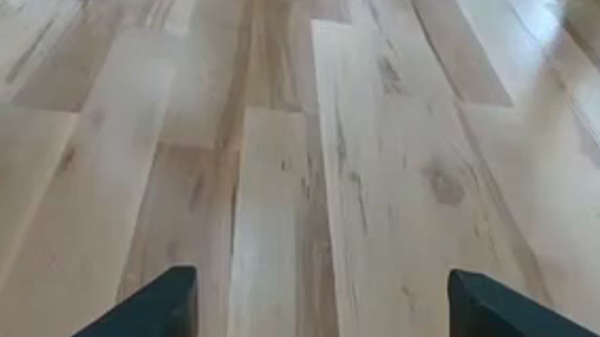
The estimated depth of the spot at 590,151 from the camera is 43 centimeters.
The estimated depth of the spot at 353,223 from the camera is 33 centimeters.
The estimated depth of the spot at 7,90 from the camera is 38 centimeters.
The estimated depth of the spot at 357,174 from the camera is 37 centimeters.
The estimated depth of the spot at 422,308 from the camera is 29 centimeters.
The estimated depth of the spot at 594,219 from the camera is 37 centimeters.
